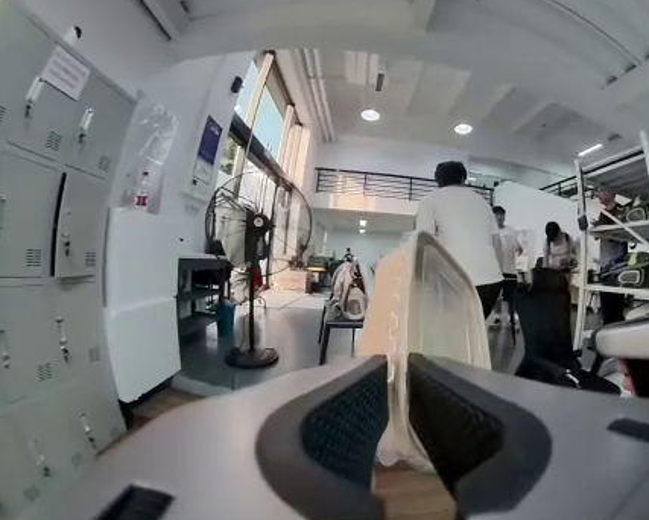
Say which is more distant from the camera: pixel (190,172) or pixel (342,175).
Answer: Pixel (342,175).
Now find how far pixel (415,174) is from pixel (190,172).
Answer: 5.97 m.
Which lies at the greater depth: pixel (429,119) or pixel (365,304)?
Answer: Pixel (429,119).
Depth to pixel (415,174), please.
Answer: 6.21 m.
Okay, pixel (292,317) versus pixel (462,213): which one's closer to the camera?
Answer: Pixel (462,213).
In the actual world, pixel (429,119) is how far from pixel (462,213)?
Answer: 6.04 m.
